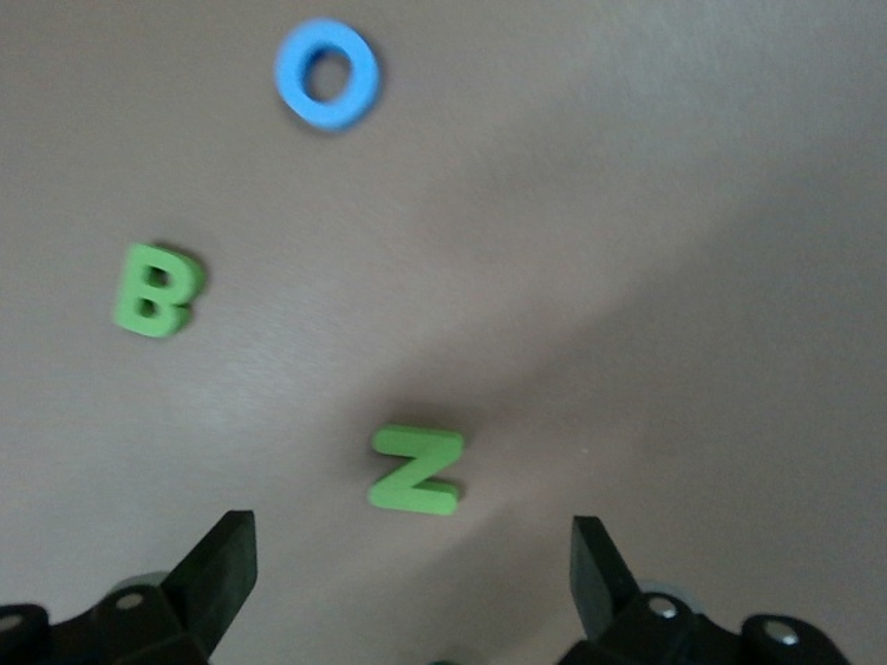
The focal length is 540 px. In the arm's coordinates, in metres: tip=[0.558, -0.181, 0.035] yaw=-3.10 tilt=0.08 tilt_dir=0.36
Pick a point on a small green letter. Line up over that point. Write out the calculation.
Small green letter: at (161, 280)
Spot straight below the gripper: (426, 499)
Error right in the picture ≈ -0.096 m
Error up in the picture ≈ 0.081 m
Picture right, in the arm's axes = (cos(yaw), sin(yaw)) = (cos(-3.10), sin(-3.10)) = (-0.999, -0.042)
Picture up, in the arm's axes = (-sin(yaw), cos(yaw)) = (0.042, -0.999)
Move = error right × picture right + error up × picture up = -0.096 × (-0.999, -0.042) + 0.081 × (0.042, -0.999) = (0.099, -0.077) m
Target = tip + move = (0.558, -0.181) + (0.099, -0.077) = (0.657, -0.258) m
Length of the move = √(0.099² + (-0.077)²) = 0.125 m
Lined up before the move (within 0.02 m)? 0.125 ≥ 0.02, so no
